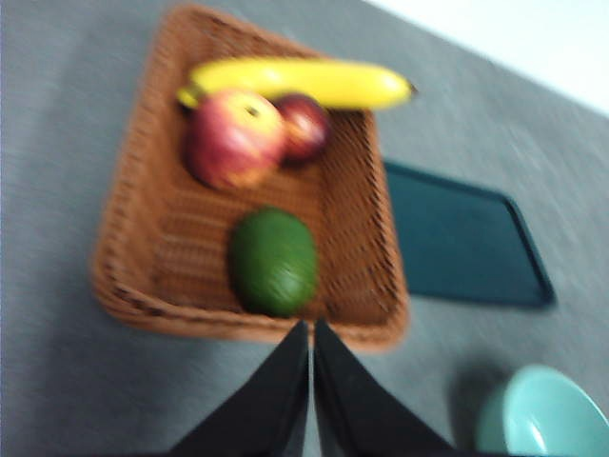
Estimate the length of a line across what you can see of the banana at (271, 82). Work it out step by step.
Physical span ≈ 18.4 cm
Edge pixels: (189, 82), (410, 83)
Apparent span = √((410 − 189)² + (83 − 82)²) = 221 px
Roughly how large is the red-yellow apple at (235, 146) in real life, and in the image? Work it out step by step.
Physical span ≈ 6.9 cm
Edge pixels: (235, 89), (235, 187)
Apparent span = 187 − 89 = 98 px
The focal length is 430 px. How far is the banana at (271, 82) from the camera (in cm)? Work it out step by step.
Depth = focal length × physical span ÷ apparent span = 430 × 18.4 ÷ 221 = 35.8 cm
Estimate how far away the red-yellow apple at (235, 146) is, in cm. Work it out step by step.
Depth = focal length × physical span ÷ apparent span = 430 × 6.9 ÷ 98 = 30.3 cm
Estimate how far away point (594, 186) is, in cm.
71.0
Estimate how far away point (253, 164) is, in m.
0.304
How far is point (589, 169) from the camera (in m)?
0.738
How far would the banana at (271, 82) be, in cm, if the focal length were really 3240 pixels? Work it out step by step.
Depth = focal length × physical span ÷ apparent span = 3240 × 18.4 ÷ 221 = 269.8 cm
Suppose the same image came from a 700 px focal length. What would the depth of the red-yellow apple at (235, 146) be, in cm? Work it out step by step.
Depth = focal length × physical span ÷ apparent span = 700 × 6.9 ÷ 98 = 49.3 cm
